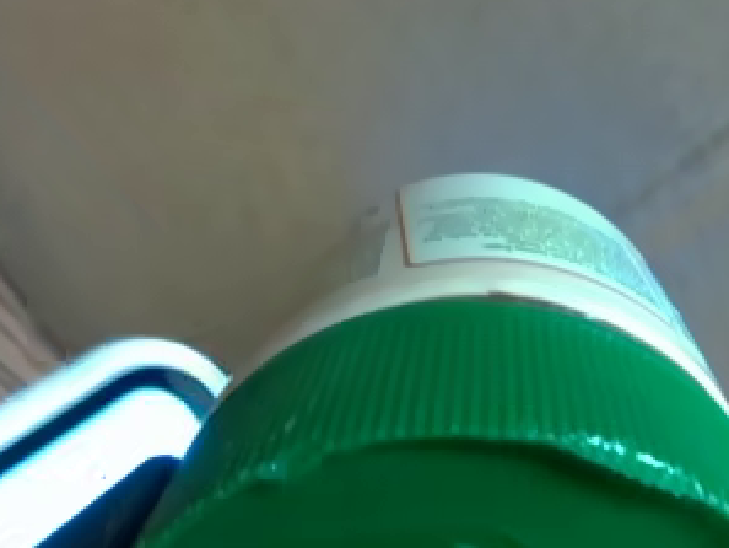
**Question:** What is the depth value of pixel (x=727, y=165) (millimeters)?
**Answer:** 171 mm

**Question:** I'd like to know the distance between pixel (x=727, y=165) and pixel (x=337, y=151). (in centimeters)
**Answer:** 10.4 cm

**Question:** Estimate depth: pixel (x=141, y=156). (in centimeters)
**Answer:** 26.0 cm

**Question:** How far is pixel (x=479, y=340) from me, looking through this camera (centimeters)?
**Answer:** 7.1 cm

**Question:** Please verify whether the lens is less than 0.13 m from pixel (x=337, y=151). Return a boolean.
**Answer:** false

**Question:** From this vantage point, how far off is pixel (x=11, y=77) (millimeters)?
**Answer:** 280 mm

